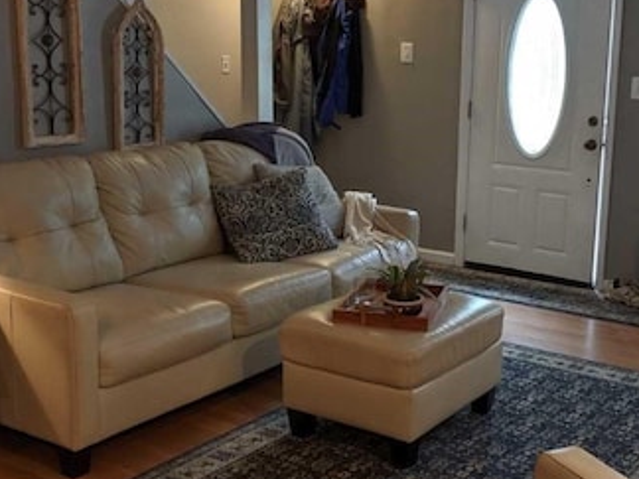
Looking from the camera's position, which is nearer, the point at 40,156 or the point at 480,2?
the point at 40,156

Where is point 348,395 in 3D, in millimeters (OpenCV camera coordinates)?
(99, 527, 3140)

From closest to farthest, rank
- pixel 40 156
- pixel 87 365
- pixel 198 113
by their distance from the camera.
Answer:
pixel 87 365, pixel 40 156, pixel 198 113

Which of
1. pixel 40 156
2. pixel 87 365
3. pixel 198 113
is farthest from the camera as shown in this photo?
pixel 198 113

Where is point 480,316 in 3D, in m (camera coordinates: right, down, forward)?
(0.59, 0.28, 3.33)

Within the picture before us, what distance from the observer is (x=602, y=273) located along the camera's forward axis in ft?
17.5

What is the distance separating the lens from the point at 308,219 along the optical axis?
13.9 feet

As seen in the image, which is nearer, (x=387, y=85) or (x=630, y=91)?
(x=630, y=91)

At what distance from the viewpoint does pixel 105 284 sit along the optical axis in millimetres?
3778

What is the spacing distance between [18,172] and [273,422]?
4.47 feet

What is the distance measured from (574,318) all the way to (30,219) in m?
2.79

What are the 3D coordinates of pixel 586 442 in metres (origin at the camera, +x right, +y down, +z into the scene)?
(0.98, 0.75, 3.34)

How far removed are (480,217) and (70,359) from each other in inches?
132

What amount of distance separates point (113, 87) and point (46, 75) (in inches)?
13.9

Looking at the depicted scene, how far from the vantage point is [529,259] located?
561cm

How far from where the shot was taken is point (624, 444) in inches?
130

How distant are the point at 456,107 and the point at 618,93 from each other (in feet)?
3.41

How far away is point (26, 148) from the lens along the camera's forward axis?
3968mm

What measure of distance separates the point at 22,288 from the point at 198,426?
0.83 meters

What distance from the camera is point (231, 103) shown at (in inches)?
254

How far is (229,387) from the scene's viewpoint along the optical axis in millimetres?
3789

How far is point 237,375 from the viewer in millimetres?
3652
